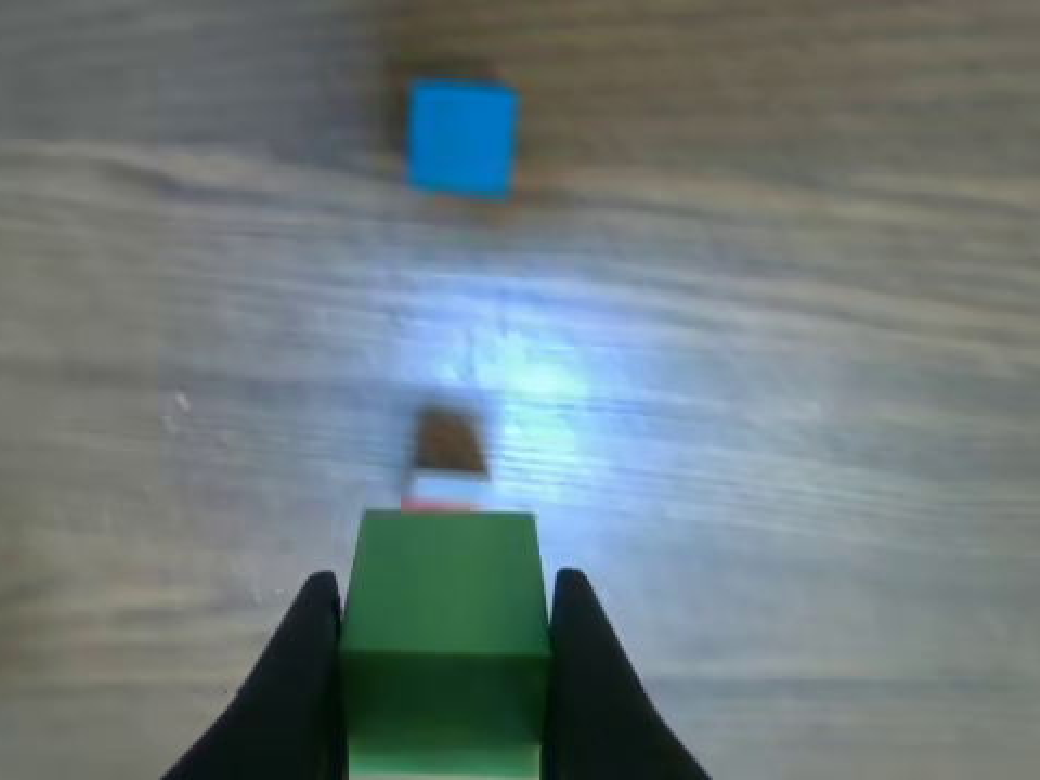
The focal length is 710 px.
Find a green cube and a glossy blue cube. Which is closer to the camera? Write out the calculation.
Green cube: at (443, 640), depth ~ 8.3 cm
Glossy blue cube: at (462, 109), depth ~ 18.4 cm
Comparison: 8.3 < 18.4
Closer: green cube
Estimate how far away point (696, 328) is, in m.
0.22
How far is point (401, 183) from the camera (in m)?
0.22
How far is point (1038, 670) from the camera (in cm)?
24.2
